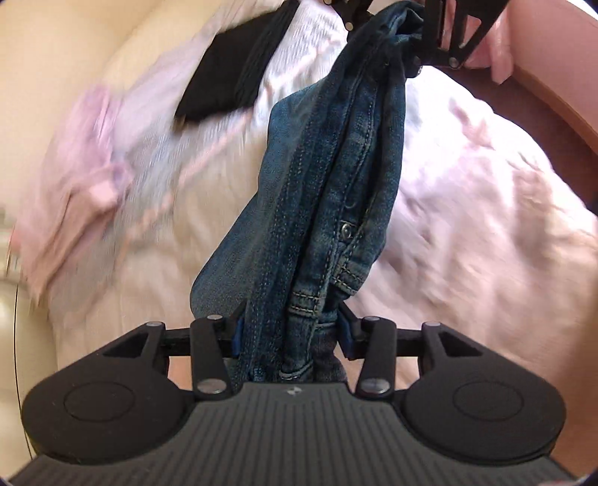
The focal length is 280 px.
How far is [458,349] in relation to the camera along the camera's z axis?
0.255 feet

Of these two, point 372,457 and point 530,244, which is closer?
point 372,457

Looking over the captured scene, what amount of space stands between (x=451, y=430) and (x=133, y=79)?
124.0 cm

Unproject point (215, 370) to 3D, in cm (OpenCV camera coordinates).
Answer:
(-2.3, 3.5, 7.0)

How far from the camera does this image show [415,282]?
0.865 ft

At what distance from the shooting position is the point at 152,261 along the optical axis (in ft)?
1.892

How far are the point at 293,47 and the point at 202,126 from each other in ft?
0.919

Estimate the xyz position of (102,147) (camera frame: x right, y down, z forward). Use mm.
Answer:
(-647, -326, 722)

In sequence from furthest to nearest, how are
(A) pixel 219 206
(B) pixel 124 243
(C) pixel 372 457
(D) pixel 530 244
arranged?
(B) pixel 124 243, (A) pixel 219 206, (D) pixel 530 244, (C) pixel 372 457

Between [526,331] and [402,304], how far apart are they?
13.4 cm

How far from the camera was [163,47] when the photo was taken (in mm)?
782

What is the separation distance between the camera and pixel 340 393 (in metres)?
0.060

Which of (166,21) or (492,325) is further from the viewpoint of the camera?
(166,21)

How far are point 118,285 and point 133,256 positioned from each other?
110mm

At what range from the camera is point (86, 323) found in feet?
2.435

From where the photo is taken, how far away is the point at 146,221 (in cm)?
61.8

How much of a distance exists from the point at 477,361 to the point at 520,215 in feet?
0.775

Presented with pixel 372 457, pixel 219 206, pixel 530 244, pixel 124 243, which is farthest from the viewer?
pixel 124 243

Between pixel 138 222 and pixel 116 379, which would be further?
pixel 138 222

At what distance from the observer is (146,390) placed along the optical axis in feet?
0.179

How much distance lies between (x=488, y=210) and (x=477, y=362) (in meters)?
0.236

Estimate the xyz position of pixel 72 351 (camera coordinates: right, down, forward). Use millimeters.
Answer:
(-892, 423, 778)

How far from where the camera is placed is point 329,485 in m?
0.035
